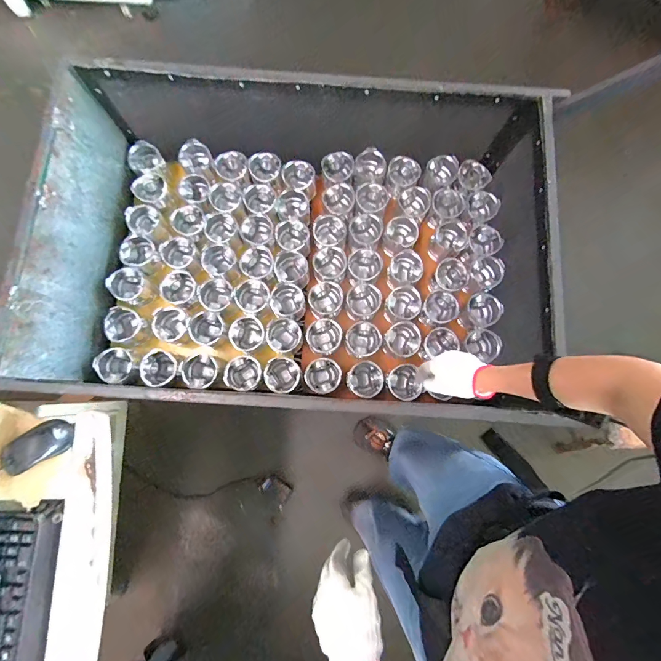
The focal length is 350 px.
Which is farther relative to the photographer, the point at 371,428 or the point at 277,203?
the point at 371,428

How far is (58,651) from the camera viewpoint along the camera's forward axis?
557mm

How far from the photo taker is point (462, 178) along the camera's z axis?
983 mm

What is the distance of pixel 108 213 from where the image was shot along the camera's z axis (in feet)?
3.053

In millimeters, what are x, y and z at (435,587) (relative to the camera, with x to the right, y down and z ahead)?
(118, 288, 391)

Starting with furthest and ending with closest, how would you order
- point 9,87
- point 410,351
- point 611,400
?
point 9,87, point 410,351, point 611,400

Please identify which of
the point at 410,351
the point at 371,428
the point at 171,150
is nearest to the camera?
the point at 410,351

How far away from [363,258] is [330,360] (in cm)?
29.9

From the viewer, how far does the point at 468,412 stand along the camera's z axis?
0.679m

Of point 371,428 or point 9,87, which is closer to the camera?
point 371,428

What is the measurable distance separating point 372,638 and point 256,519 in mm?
948

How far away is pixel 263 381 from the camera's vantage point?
0.884m

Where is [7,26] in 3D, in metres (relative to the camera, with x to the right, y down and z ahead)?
(-1.391, -1.309, 1.504)

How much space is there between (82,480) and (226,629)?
0.926m

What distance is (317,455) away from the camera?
124.4 centimetres

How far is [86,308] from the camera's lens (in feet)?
2.850

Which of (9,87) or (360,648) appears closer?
(360,648)

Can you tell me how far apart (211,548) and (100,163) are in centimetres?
124.3

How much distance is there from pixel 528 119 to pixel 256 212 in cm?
69.8

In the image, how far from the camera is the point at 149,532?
1216mm

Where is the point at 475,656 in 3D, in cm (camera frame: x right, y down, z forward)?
(9.9, 22.2, 23.8)

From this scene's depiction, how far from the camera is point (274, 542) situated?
122.7 cm

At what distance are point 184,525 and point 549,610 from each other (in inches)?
51.65
